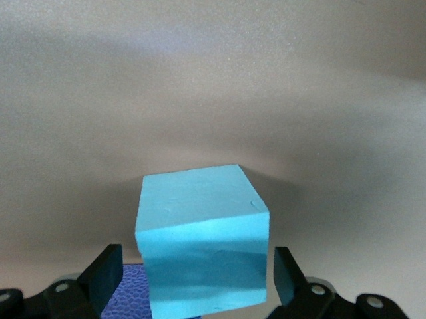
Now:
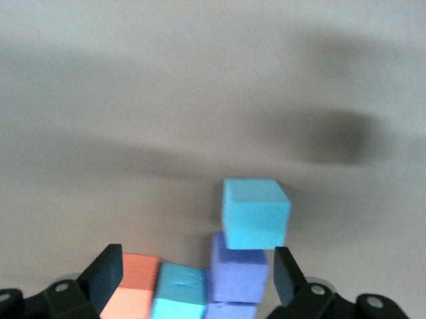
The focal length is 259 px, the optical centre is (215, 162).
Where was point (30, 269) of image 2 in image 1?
out of view
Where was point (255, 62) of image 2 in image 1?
out of view
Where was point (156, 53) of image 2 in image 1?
out of view
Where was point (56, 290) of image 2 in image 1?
on the gripper
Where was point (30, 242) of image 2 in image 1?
out of view
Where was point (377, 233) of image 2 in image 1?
[386, 248]
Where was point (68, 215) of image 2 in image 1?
out of view
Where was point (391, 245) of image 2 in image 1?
[406, 265]
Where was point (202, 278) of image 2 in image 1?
out of view
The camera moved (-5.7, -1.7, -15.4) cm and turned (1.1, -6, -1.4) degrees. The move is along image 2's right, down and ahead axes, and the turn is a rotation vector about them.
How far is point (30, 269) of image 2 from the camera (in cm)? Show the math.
Match in image 1: out of view, so can't triangulate
Depth ≈ 34.5 cm
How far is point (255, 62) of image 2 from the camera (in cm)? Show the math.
Match in image 1: out of view, so can't triangulate
Depth ≈ 26.9 cm
